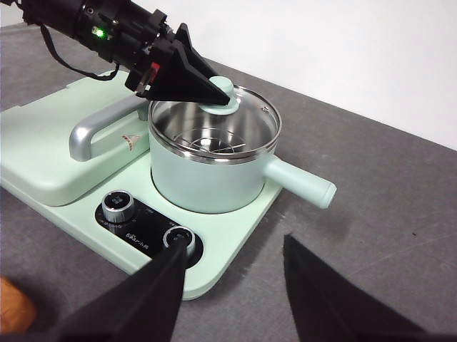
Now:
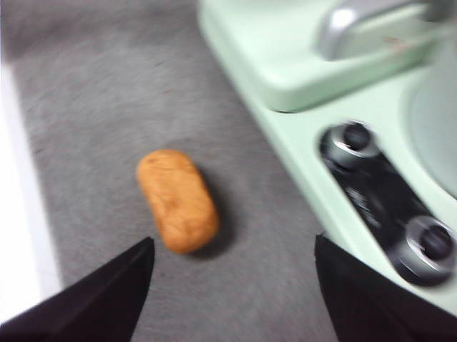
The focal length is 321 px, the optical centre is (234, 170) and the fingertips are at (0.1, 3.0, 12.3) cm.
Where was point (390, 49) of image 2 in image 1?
[127, 142]
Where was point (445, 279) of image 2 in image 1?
[196, 257]
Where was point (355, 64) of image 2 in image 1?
[104, 157]
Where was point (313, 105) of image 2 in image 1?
[87, 193]
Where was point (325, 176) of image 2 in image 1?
[111, 235]
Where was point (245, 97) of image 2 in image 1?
[35, 206]
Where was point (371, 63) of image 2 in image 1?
[117, 153]
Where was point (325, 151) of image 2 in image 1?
[104, 218]
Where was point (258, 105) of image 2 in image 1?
[44, 206]
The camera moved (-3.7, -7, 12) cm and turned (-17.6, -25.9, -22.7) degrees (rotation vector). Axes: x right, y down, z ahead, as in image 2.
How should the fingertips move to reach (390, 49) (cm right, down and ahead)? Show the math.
Match in image 1: (127, 142)
Lens distortion: small
With the camera's turn undone = (127, 142) rotated by (17.6, 25.9, 22.7) degrees = (311, 27)
Disparity in x = 311 − 390 = -79 px
Pixels from centre = 311 − 234 = 77 px
Depth = (focal length × move right − pixels from centre × move ahead) / disparity = (321 × (-3.7) − 77 × 12) / (-79) = (-1187.7 − 924) / (-79) = -2111.7 / (-79) = 26.7 cm
Right of the camera = (x − centre x) × depth / focal length = (390 − 234) × 26.7 / 321 = 13.0 cm
Down from the camera = (y − centre y) × depth / focal length = (49 − 170) × 26.7 / 321 = -10.1 cm
Offset = (right, down, depth) − fingertips = (13.0, -10.1, 26.7) − (0.1, 3.0, 12.3) = (12.9, -13.1, 14.4) cm
Is that point where the fingertips would close? no
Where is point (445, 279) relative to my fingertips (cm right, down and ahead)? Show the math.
Match in image 1: (196, 257)
Lens distortion: small
With the camera's turn undone = (196, 257) rotated by (17.6, 25.9, 22.7) degrees = (330, 166)
Disparity in x = 330 − 445 = -115 px
Pixels from centre = 330 − 234 = 96 px
Depth = (focal length × move right − pixels from centre × move ahead) / disparity = (321 × (-3.7) − 96 × 12) / (-115) = (-1187.7 − 1152) / (-115) = -2339.7 / (-115) = 20.3 cm
Right of the camera = (x − centre x) × depth / focal length = (445 − 234) × 20.3 / 321 = 13.3 cm
Down from the camera = (y − centre y) × depth / focal length = (279 − 170) × 20.3 / 321 = 6.9 cm
Offset = (right, down, depth) − fingertips = (13.3, 6.9, 20.3) − (0.1, 3.0, 12.3) = (13.2, 3.9, 8.0) cm
Is that point where the fingertips would close? no
